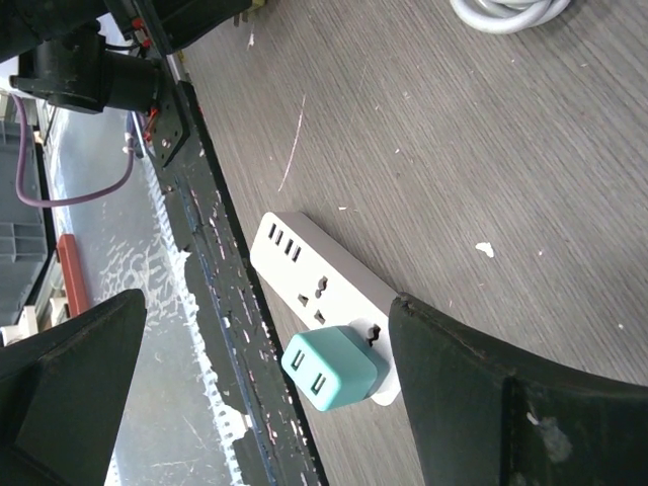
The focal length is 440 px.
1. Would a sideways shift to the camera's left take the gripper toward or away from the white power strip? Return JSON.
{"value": "away from"}
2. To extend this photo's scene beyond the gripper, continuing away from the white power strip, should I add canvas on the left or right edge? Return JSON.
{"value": "left"}
